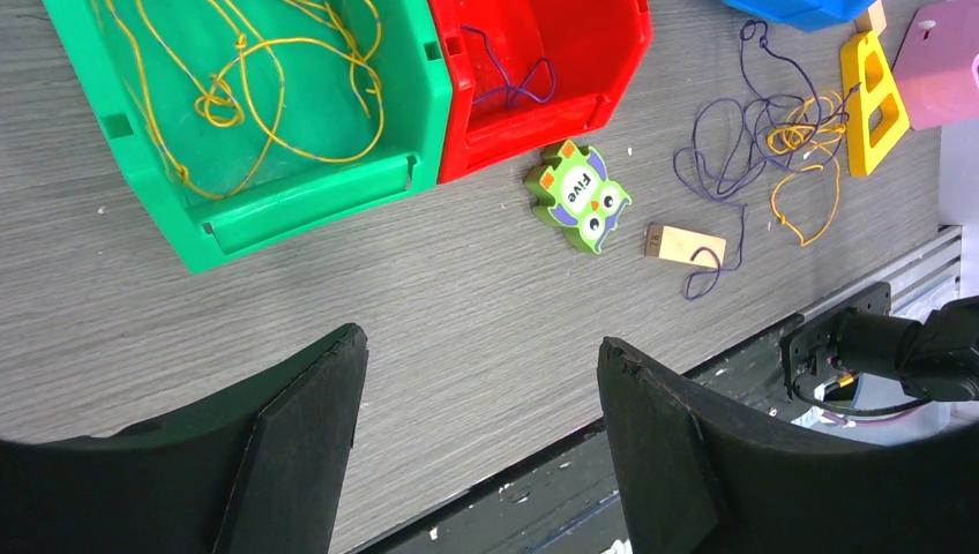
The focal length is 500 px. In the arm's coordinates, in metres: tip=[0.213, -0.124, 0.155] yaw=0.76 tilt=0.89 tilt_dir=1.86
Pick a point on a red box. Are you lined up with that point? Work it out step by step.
Red box: pixel (592, 35)
Spot straight below the gripper: (355, 287)
Error right in the picture ~ 0.124 m
Error up in the picture ~ 0.140 m
Picture right, in the arm's axes = (cos(yaw), sin(yaw)) = (cos(0.76), sin(0.76)) = (0.725, 0.689)
Picture up, in the arm's axes = (-sin(yaw), cos(yaw)) = (-0.689, 0.725)
Move = error right * picture right + error up * picture up = 0.124 * (0.725, 0.689) + 0.140 * (-0.689, 0.725) = (-0.007, 0.187) m
New position = tip + move = (0.213, -0.124) + (-0.007, 0.187) = (0.206, 0.063) m
Length of the move = sqrt((-0.007)**2 + 0.187**2) = 0.187 m
Lined up (within 0.02 m)? 0.187 >= 0.02, so no
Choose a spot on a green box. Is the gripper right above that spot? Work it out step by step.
Green box: pixel (304, 193)
Spot straight below the gripper: (355, 287)
Error right in the picture ~ -0.032 m
Error up in the picture ~ 0.047 m
Picture right, in the arm's axes = (cos(yaw), sin(yaw)) = (cos(0.76), sin(0.76)) = (0.725, 0.689)
Picture up, in the arm's axes = (-sin(yaw), cos(yaw)) = (-0.689, 0.725)
Move = error right * picture right + error up * picture up = -0.032 * (0.725, 0.689) + 0.047 * (-0.689, 0.725) = (-0.056, 0.012) m
New position = tip + move = (0.213, -0.124) + (-0.056, 0.012) = (0.157, -0.112) m
Length of the move = sqrt((-0.056)**2 + 0.012**2) = 0.057 m
Lined up (within 0.02 m)? 0.057 >= 0.02, so no
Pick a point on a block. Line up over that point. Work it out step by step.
Block: pixel (674, 242)
Spot straight below the gripper: (355, 287)
Error right in the picture ~ 0.236 m
Error up in the picture ~ 0.021 m
Picture right, in the arm's axes = (cos(yaw), sin(yaw)) = (cos(0.76), sin(0.76)) = (0.725, 0.689)
Picture up, in the arm's axes = (-sin(yaw), cos(yaw)) = (-0.689, 0.725)
Move = error right * picture right + error up * picture up = 0.236 * (0.725, 0.689) + 0.021 * (-0.689, 0.725) = (0.157, 0.178) m
New position = tip + move = (0.213, -0.124) + (0.157, 0.178) = (0.370, 0.054) m
Length of the move = sqrt(0.157**2 + 0.178**2) = 0.237 m
Lined up before moving (within 0.02 m)? 0.237 >= 0.02, so no
